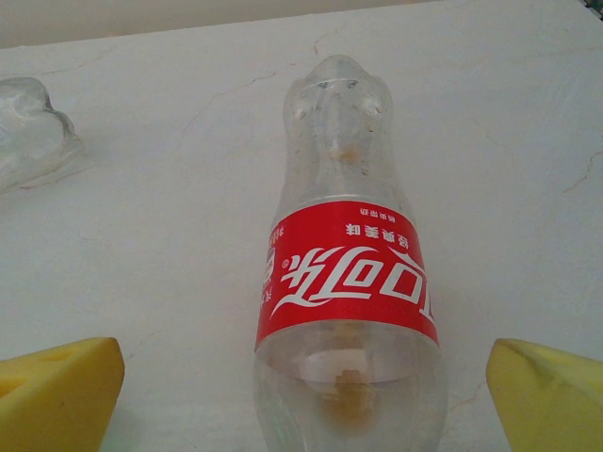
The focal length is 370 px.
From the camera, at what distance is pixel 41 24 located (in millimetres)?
406

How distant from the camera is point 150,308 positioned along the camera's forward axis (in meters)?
0.18

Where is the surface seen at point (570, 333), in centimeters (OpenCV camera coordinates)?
(11.3, 4.5, 15.3)

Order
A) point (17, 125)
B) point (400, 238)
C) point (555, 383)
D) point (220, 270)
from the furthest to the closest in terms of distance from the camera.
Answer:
point (17, 125)
point (220, 270)
point (400, 238)
point (555, 383)

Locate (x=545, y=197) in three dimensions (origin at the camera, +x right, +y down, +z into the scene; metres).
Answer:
(0.133, -0.016, 0.199)

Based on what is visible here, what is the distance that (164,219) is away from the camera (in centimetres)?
21.7

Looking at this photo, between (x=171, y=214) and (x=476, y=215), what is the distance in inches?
6.75

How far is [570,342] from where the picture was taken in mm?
151

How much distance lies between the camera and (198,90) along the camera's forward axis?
0.999 feet

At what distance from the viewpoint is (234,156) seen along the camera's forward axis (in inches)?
9.71

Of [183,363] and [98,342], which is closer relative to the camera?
[98,342]

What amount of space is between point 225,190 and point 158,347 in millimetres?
99

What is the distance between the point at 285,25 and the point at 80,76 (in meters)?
0.20

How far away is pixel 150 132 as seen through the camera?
0.28 metres

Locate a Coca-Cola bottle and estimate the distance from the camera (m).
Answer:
(344, 282), 0.112 m

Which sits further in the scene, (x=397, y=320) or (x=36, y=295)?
(x=36, y=295)

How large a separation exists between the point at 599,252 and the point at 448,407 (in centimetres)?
10.8

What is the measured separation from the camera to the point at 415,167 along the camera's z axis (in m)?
0.22
